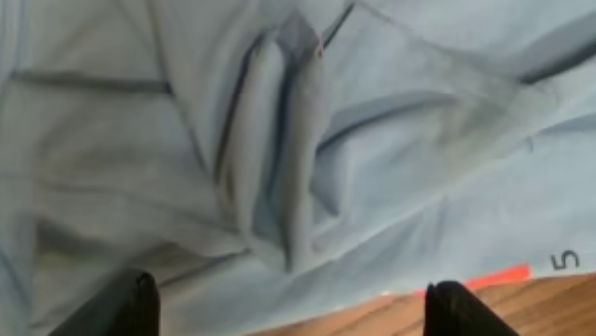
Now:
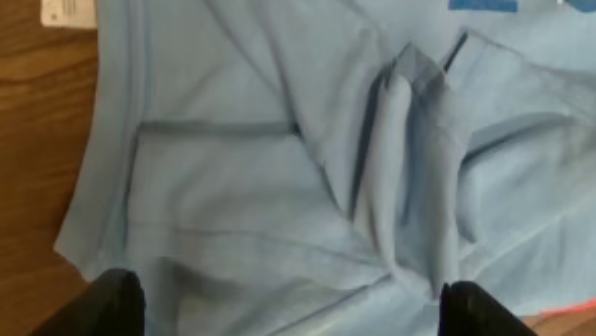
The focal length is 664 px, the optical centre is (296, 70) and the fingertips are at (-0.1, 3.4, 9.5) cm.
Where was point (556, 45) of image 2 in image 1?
[446, 23]
